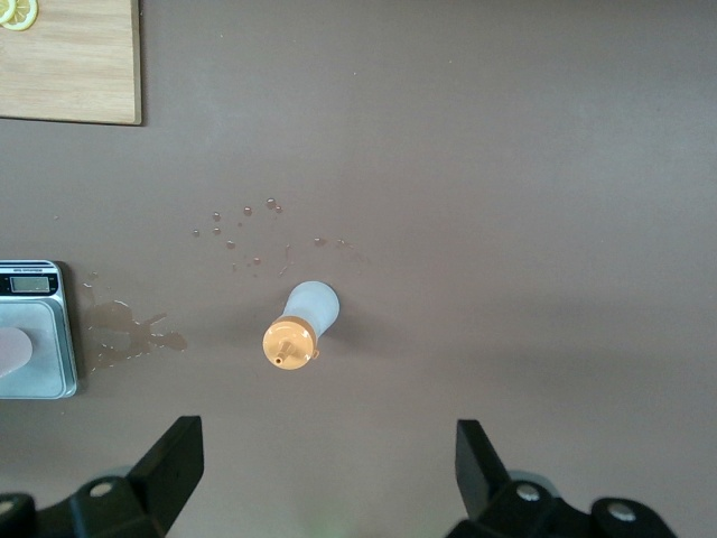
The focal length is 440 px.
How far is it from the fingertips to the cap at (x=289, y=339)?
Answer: Around 285mm.
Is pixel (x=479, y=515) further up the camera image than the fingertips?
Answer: No.
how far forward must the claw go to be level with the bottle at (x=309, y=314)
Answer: Around 320mm.
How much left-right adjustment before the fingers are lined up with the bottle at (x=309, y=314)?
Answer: 44mm left.
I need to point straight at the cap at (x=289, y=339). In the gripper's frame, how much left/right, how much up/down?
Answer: 59mm left, 42mm down.
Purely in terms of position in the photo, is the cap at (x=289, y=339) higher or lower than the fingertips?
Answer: Higher.
